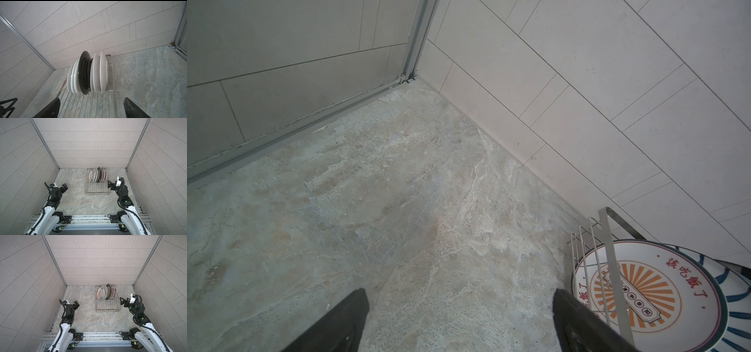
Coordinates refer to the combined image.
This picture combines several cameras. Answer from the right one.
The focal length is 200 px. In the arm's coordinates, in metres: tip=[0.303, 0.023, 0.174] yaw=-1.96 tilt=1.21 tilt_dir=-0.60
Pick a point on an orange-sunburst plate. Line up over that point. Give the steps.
Orange-sunburst plate: pixel (663, 273)
Where the gripper would land: (378, 335)
Error right in the picture ≈ 0.392 m
Error up in the picture ≈ 0.079 m
Picture right, in the arm's axes = (cos(yaw), sin(yaw)) = (cos(-1.96), sin(-1.96)) = (-0.379, -0.925)
Picture up, in the arm's axes = (-sin(yaw), cos(yaw)) = (0.925, -0.379)
Move = error right · picture right + error up · picture up = 0.392 · (-0.379, -0.925) + 0.079 · (0.925, -0.379) = (-0.075, -0.393) m
New position = tip + move = (0.303, 0.023) + (-0.075, -0.393) = (0.228, -0.370) m
Length of the move = √((-0.075)² + (-0.393)²) = 0.400 m
Lined up before the move (within 0.02 m)? 0.400 ≥ 0.02, so no
